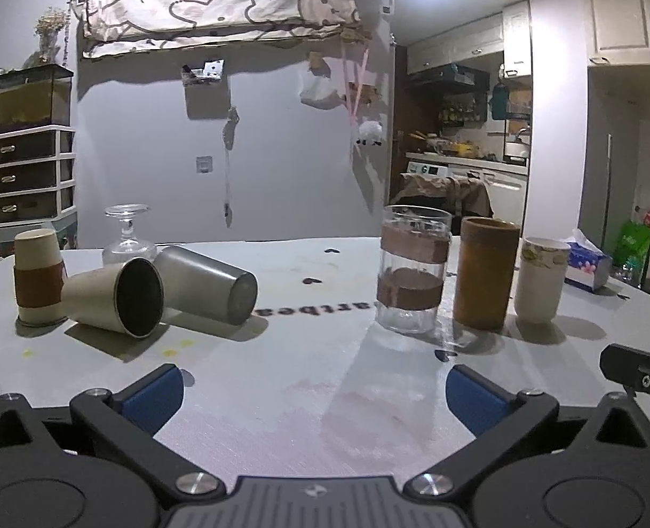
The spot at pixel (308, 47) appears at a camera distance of 1.22 metres.
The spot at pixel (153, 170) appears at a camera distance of 1.21 metres.
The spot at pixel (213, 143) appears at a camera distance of 1.24 metres.
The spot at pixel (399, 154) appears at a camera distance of 3.53 metres.
